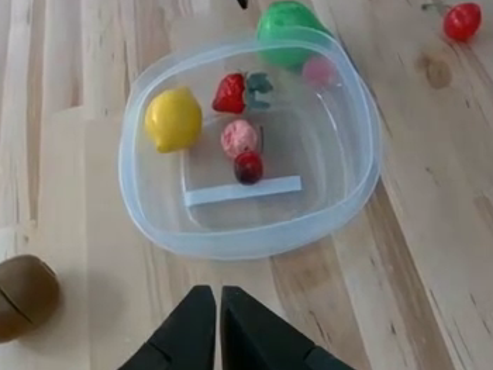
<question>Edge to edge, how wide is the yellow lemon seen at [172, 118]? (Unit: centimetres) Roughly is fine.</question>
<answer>5 centimetres</answer>
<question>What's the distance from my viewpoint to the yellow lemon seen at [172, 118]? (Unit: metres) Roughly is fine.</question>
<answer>0.34 metres</answer>
